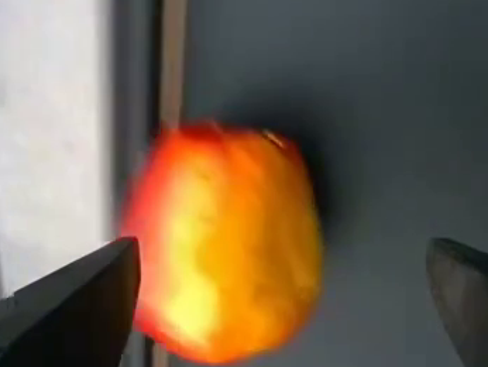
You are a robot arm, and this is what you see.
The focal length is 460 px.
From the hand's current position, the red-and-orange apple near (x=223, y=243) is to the left.
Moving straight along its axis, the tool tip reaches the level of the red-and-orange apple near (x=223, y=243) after 2.5 cm.
